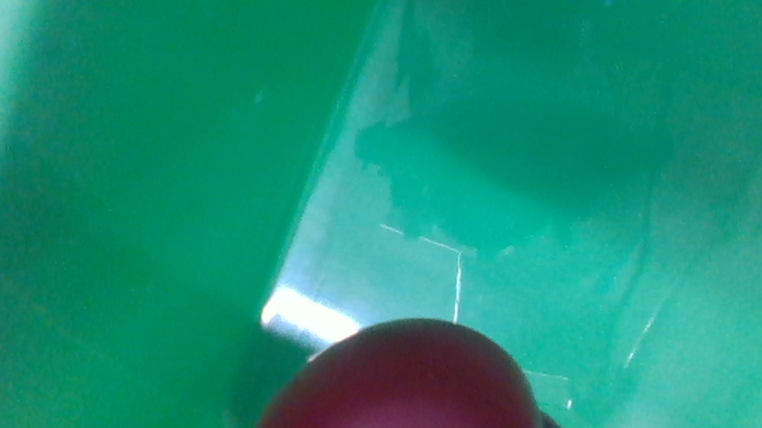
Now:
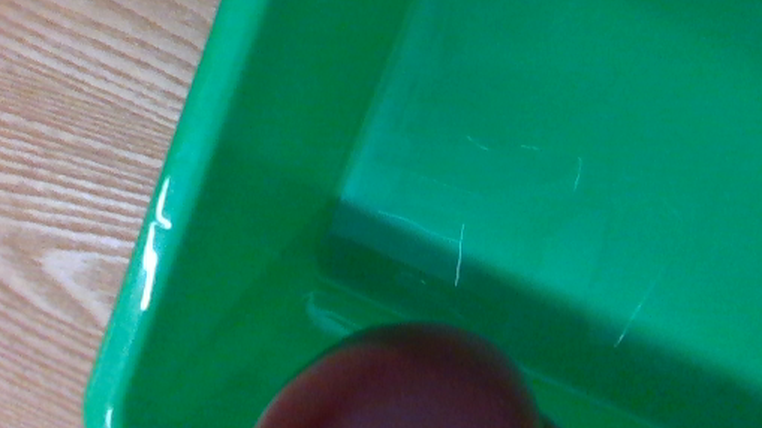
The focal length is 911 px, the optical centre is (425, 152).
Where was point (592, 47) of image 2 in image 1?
[632, 107]
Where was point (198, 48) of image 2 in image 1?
hidden
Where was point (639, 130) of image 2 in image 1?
[704, 232]
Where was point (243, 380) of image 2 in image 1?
out of view
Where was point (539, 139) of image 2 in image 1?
[553, 242]
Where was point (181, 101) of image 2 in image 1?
hidden
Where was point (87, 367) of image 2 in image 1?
out of view
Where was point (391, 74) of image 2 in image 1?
[334, 144]
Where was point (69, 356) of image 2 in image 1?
out of view
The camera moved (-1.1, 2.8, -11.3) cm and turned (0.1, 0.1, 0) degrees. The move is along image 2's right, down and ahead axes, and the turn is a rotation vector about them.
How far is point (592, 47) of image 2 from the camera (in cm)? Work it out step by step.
In image 1: (632, 107)
Lens distortion: small
Corrected for the turn = (632, 107) rotated by (-0.1, -0.1, 0) degrees = (630, 109)
Disparity in y = 109 - 47 = 62 px
Pixels from centre = 109 - 152 = -43 px
Depth = (focal length * move down - pixels from centre * move ahead) / disparity = (911 * 2.8 - (-43) * (-11.3)) / 62 = (2550.8 - 485.9) / 62 = 2064.9 / 62 = 33.3 cm
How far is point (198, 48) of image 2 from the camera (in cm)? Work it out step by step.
In image 1: hidden, so can't triangulate
Depth by eye: about 37.1 cm
